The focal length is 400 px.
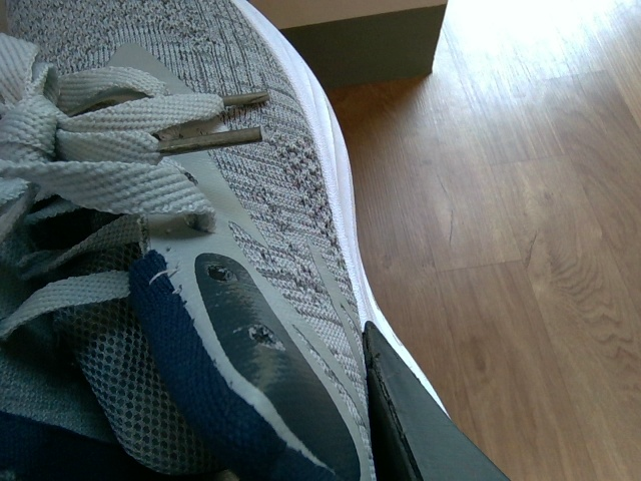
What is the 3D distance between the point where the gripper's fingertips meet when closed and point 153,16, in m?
0.109

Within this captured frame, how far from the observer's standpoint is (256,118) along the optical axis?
10.3cm

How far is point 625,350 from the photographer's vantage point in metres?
0.472

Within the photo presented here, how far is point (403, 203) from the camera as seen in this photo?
55.7 centimetres

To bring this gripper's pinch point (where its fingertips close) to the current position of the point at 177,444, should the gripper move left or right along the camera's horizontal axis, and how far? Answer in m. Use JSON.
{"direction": "left", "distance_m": 0.034}

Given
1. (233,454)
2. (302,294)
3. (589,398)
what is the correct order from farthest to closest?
(589,398) → (302,294) → (233,454)

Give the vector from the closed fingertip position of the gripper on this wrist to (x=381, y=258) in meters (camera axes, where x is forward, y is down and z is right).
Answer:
(0.432, -0.005, 0.072)

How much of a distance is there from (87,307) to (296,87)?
3.18 inches

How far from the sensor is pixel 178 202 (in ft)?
0.229

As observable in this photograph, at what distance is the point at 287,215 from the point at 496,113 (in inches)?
24.03

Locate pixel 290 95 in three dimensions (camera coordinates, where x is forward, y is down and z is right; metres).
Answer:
(0.114, -0.043, -0.009)

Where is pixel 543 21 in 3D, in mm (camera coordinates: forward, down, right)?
(671, -380, 378)

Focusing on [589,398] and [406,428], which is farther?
[589,398]

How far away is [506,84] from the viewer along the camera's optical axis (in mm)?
622

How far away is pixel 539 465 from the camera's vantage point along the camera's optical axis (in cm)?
43.2

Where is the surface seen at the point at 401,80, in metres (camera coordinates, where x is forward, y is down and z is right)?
(0.633, -0.262, 0.128)

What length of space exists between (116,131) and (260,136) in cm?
3.3

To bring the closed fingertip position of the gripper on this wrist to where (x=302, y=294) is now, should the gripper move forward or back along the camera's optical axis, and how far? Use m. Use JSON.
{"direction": "back", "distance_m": 0.021}

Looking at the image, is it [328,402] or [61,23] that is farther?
[61,23]

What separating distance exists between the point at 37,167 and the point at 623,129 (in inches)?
28.66

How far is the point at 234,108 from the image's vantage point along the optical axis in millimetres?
102

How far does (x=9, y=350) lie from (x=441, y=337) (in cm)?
47.5

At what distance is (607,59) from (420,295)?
0.503 metres

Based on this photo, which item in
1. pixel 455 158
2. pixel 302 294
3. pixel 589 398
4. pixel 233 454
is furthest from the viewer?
pixel 455 158

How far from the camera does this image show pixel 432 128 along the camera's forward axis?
59.7cm

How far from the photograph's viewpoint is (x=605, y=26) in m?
0.659

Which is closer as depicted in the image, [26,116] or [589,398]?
[26,116]
